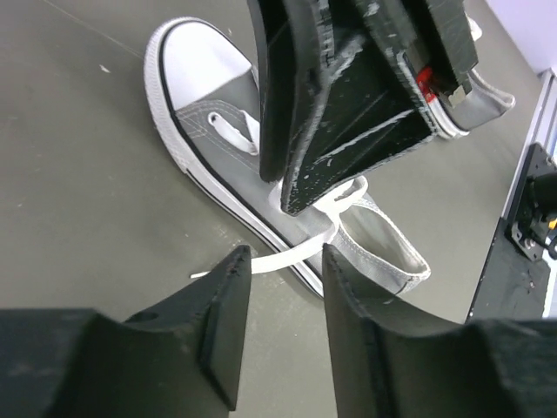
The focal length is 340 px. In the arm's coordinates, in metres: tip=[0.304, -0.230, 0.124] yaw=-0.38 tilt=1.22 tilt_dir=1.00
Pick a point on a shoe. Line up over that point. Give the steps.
Shoe: pixel (200, 78)
Spot straight below the gripper: (215, 277)
Gap right in the image ≈ -0.032 m
Gap up in the image ≈ 0.123 m
Image right, in the arm's axes = (cos(yaw), sin(yaw)) = (cos(-0.38), sin(-0.38)) = (0.929, -0.371)
Image up, in the arm's axes = (-sin(yaw), cos(yaw)) = (0.371, 0.929)
Move = gap right * image right + gap up * image up = -0.032 * (0.929, -0.371) + 0.123 * (0.371, 0.929) = (0.016, 0.126) m
Target = tip + move = (0.304, -0.230) + (0.016, 0.126) = (0.320, -0.104) m
Distance to move = sqrt(0.016^2 + 0.126^2) = 0.127 m
Lined up to begin with (within 0.02 m)? 0.127 >= 0.02, so no
